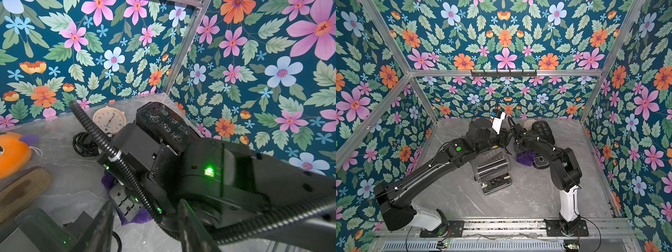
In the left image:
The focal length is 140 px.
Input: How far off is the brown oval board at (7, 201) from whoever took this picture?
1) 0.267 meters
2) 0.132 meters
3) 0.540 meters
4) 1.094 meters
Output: 1
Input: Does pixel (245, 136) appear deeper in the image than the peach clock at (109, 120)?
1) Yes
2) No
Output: 1
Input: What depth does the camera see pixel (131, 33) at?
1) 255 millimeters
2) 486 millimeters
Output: 2
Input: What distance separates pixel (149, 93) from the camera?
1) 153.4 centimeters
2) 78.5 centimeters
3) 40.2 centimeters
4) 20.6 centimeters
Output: 2
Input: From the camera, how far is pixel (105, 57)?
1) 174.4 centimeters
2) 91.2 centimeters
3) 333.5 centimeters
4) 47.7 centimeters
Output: 4
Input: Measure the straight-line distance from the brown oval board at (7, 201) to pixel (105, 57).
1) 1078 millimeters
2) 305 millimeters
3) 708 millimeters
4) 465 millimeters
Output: 4
